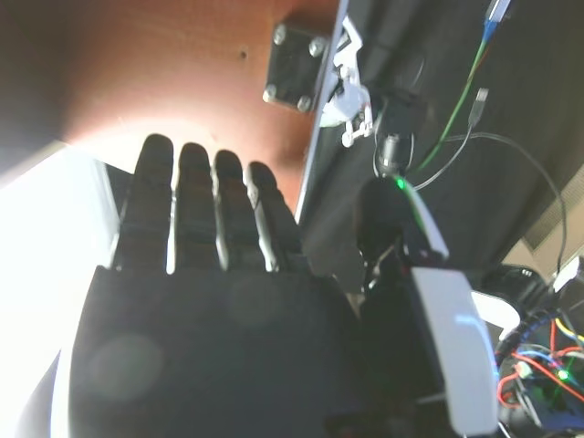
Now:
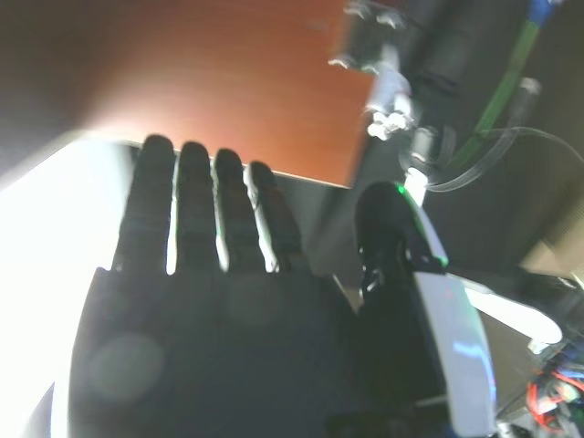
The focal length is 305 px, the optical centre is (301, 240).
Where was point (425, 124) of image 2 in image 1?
[387, 132]
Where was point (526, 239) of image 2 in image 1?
[495, 239]
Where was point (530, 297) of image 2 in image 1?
[491, 286]
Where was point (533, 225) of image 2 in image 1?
[500, 225]
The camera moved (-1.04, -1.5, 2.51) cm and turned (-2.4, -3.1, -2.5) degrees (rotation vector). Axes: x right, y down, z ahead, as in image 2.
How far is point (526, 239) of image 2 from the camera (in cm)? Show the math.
Same point in image 1: (495, 239)
Lens distortion: small
Without the rotation = (495, 239) rotated by (2.4, 3.1, 2.5) degrees = (519, 235)
Disparity in x = 519 - 526 = -7 px, too small to triangulate
Depth by eye ≈ 104.9 cm
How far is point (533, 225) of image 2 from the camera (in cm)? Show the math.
Same point in image 1: (500, 225)
Lens distortion: small
Without the rotation = (500, 225) rotated by (2.4, 3.1, 2.5) degrees = (526, 221)
Disparity in x = 526 - 533 = -7 px, too small to triangulate
Depth by eye ≈ 102.2 cm
